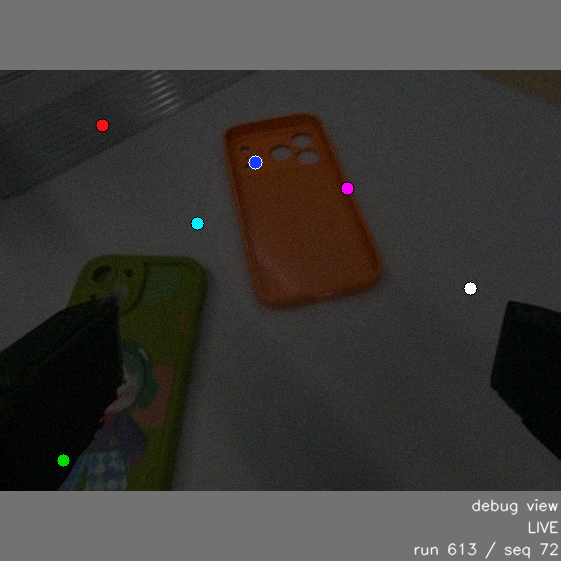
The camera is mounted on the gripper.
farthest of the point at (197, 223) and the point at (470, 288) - The point at (197, 223).
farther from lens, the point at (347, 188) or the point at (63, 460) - The point at (347, 188).
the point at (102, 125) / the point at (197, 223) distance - 15 cm.
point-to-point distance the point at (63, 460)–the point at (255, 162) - 25 cm.
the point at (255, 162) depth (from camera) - 28 cm.
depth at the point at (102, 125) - 31 cm.
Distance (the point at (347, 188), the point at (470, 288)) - 10 cm.
